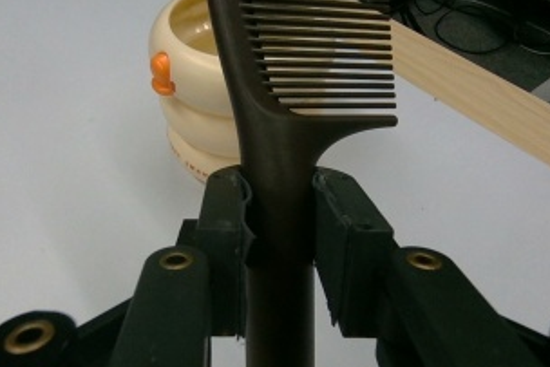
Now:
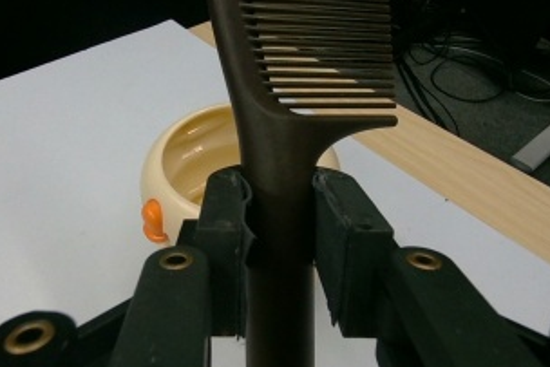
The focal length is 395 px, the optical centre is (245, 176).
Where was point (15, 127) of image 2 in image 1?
[20, 29]
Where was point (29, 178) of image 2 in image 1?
[37, 73]
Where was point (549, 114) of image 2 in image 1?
out of view
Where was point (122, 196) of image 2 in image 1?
[127, 89]
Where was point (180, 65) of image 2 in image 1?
out of view
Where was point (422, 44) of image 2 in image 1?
out of view
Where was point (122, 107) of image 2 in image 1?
[125, 14]
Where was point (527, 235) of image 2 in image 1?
[509, 136]
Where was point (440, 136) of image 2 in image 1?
[436, 50]
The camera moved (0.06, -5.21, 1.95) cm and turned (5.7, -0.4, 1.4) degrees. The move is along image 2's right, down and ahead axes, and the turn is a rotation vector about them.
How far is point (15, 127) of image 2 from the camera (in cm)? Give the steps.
In image 1: (20, 29)
Lens distortion: small
Without the rotation = (20, 29) rotated by (-5.7, 0.4, -1.4) degrees = (27, 78)
Disparity in y = 78 − 127 = -49 px
Pixels from centre = 78 − 176 = -98 px
Depth = (focal length × move down − pixels from centre × move ahead) / disparity = (395 × (-5.21) − (-98) × 1.95) / (-49) = (-2057.95 − (-191.1)) / (-49) = -1866.85 / (-49) = 38.1 cm
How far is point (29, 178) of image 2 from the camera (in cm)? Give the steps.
In image 1: (37, 73)
Lens distortion: small
Without the rotation = (37, 73) rotated by (-5.7, 0.4, -1.4) degrees = (43, 119)
Disparity in y = 119 − 178 = -59 px
Pixels from centre = 119 − 176 = -57 px
Depth = (focal length × move down − pixels from centre × move ahead) / disparity = (395 × (-5.21) − (-57) × 1.95) / (-59) = (-2057.95 − (-111.15)) / (-59) = -1946.8 / (-59) = 33.0 cm
